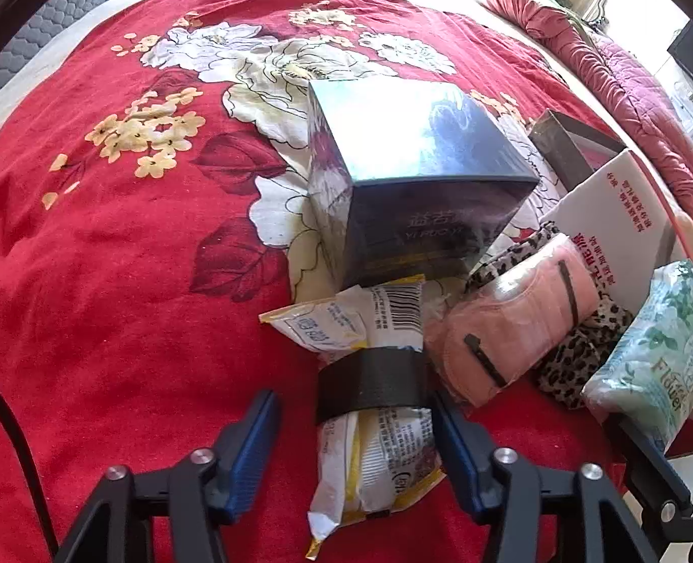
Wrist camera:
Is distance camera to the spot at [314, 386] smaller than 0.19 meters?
yes
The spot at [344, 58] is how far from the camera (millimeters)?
About 232 millimeters.
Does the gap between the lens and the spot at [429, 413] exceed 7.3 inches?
no
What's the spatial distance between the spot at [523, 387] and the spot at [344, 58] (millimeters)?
About 292 millimeters.
